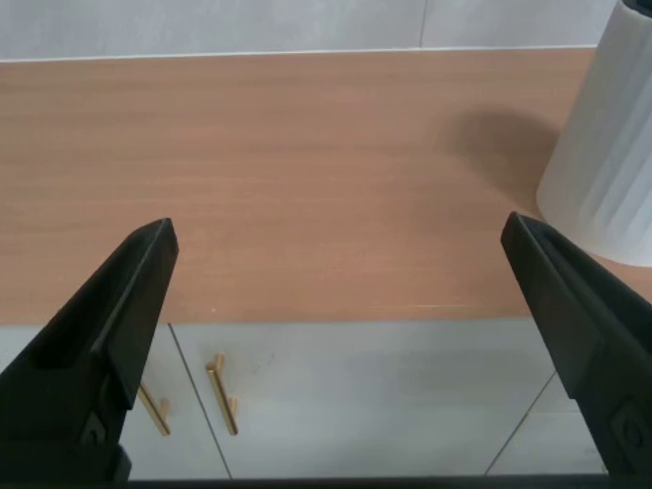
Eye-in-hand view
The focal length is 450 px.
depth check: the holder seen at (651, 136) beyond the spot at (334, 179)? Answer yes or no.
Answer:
No.
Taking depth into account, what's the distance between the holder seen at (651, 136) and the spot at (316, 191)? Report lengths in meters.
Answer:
0.302
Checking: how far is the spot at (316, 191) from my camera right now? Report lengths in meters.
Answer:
0.502
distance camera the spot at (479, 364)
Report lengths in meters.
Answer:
0.454
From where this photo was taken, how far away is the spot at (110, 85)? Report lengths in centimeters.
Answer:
72.3
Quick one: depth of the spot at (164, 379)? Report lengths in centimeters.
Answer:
44.7
